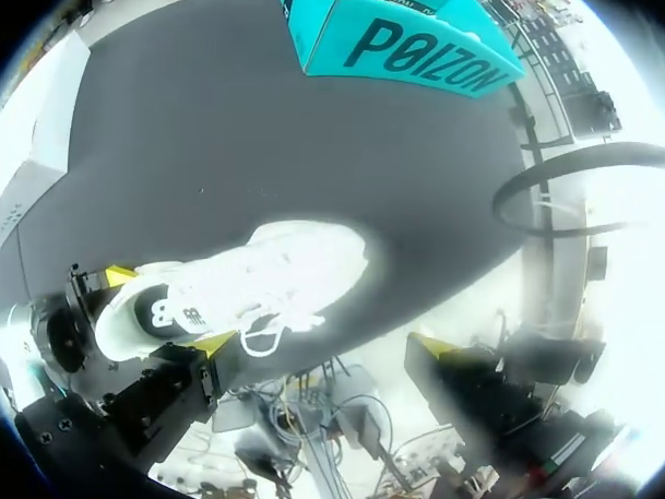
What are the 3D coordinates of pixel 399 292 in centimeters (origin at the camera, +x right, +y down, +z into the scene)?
(9.7, 6.2, 32.4)

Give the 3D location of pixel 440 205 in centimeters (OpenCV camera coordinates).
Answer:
(17.4, -7.0, 33.8)

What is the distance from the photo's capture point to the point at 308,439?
739mm

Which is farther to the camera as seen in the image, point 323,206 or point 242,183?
point 323,206

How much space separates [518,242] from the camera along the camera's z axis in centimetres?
43.8

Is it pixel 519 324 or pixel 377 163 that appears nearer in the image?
pixel 377 163

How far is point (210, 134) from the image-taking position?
22.7 centimetres

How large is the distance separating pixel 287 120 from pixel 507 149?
0.52 m

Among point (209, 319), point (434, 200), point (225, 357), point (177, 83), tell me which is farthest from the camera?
point (434, 200)

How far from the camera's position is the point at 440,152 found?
1.091ft

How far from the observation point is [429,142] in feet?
1.06

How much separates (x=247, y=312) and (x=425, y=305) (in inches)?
10.91

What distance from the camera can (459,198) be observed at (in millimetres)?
351

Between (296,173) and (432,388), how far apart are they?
256 mm

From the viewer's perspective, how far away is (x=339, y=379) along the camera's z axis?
0.93 m

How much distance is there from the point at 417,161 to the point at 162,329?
0.41 m

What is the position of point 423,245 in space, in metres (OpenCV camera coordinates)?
(0.137, -0.007, 0.331)

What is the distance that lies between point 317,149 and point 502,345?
216.1 cm

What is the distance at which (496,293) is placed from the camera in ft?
5.12

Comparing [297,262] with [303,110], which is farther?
[303,110]

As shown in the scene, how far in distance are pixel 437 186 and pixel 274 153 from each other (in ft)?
0.82

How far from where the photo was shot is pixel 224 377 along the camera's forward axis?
0.08 m

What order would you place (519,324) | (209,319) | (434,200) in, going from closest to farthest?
(209,319) → (434,200) → (519,324)
